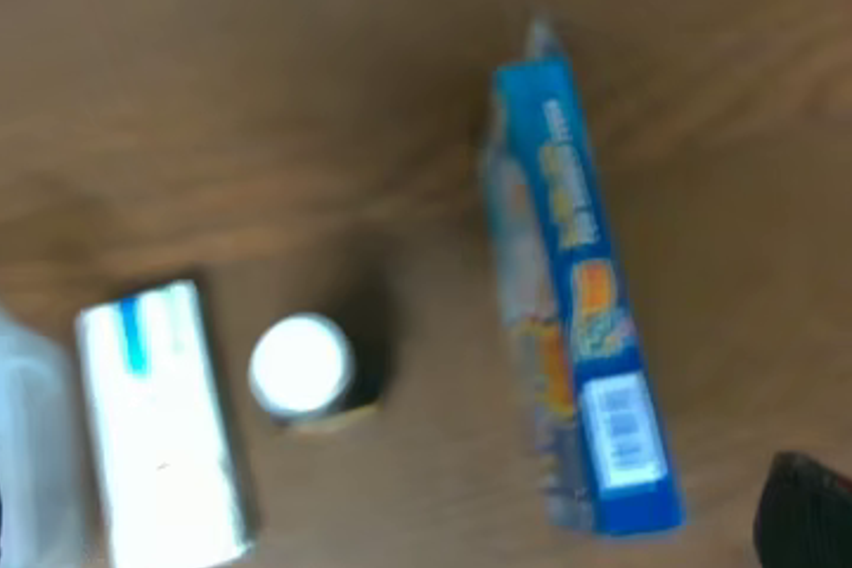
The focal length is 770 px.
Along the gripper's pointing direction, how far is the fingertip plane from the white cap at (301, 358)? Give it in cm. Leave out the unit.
14.5

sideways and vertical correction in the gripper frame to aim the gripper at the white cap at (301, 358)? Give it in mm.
left 26, then down 76

